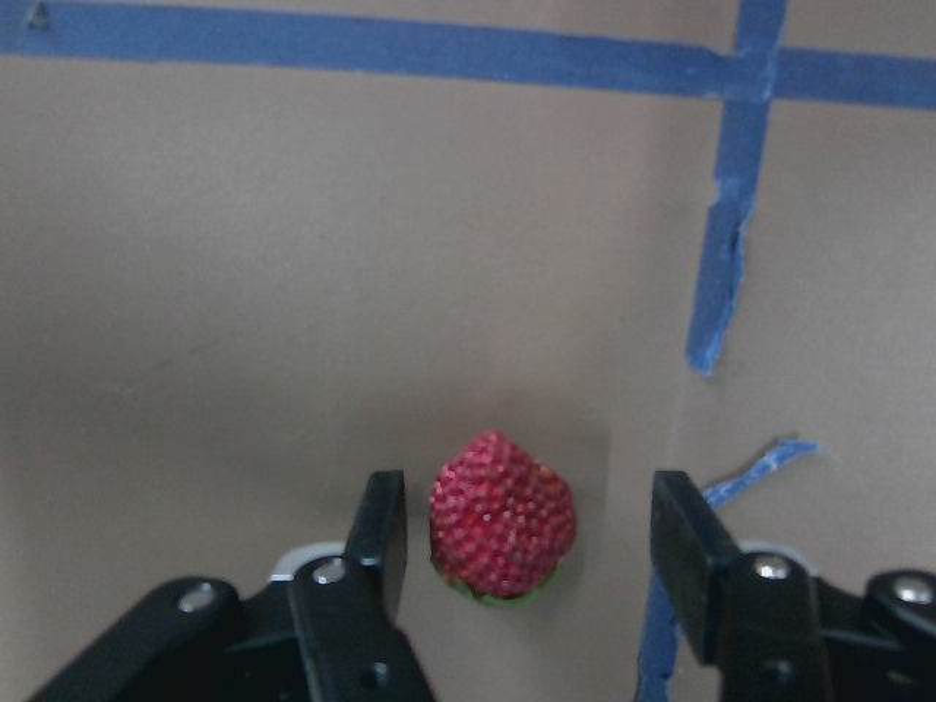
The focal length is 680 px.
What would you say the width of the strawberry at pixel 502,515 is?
29 mm
